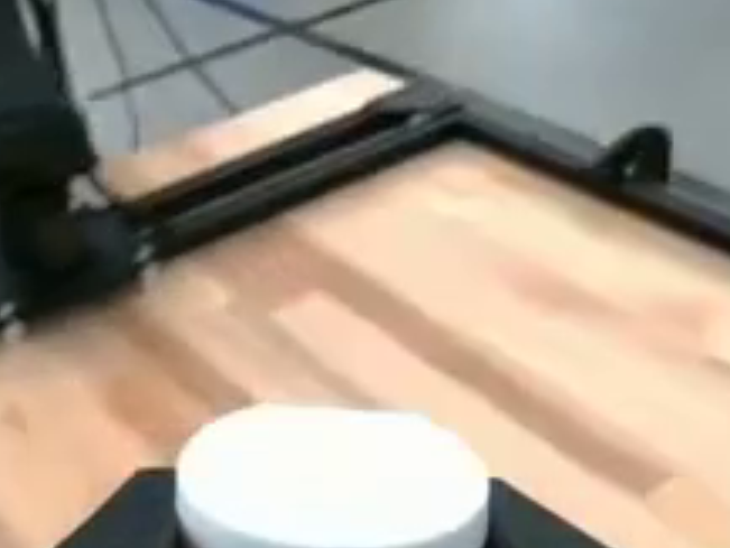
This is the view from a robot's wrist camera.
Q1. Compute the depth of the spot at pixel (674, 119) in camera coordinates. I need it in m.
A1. 2.95 meters

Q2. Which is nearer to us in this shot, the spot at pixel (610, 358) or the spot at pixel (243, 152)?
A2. the spot at pixel (610, 358)

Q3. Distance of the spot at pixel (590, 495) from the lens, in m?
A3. 0.58 meters

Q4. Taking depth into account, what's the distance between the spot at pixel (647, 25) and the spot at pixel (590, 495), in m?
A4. 3.12 meters

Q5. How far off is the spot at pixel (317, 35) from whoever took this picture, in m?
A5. 3.62 meters

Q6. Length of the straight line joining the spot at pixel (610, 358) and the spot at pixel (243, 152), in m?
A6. 0.37 meters

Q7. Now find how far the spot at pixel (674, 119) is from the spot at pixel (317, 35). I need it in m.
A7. 1.22 meters

